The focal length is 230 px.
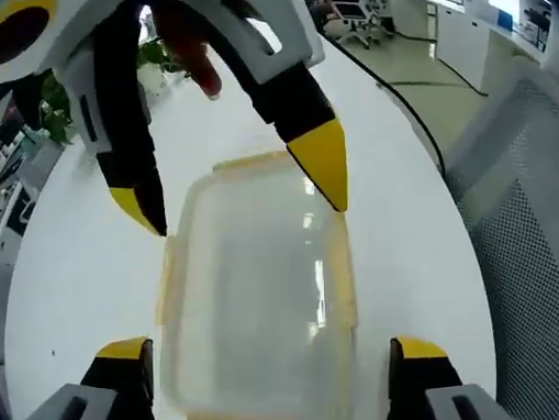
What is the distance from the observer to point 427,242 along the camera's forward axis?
174 mm

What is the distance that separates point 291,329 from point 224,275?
0.080 meters

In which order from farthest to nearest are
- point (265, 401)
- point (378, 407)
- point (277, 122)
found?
1. point (265, 401)
2. point (378, 407)
3. point (277, 122)

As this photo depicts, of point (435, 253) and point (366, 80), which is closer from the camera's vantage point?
point (435, 253)

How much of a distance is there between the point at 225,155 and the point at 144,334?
23.9cm

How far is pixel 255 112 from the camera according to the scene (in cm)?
33.8

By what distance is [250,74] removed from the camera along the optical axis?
0.213 ft

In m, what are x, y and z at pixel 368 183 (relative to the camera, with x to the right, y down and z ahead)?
(0.089, -0.028, 0.222)

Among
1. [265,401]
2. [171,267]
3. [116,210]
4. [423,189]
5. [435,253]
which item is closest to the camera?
[265,401]

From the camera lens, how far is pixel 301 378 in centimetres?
14.3

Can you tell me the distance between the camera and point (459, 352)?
0.383 feet

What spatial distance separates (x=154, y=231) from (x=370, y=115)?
0.283 metres

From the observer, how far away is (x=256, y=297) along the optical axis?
18.7 centimetres

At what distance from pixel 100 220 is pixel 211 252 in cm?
25.9

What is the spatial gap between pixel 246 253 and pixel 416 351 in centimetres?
16.7

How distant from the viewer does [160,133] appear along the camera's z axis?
0.395m

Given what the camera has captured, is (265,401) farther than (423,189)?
No

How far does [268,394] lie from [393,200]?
20.4cm

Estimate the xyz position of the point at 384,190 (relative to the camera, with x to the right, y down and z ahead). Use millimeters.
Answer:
(103, -21, 212)

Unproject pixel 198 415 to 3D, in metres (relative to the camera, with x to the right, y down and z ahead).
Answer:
(-0.074, 0.178, 0.136)

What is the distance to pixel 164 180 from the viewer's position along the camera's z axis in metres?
0.307

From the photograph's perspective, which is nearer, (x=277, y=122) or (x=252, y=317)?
(x=277, y=122)

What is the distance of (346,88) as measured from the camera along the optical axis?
1.066 feet
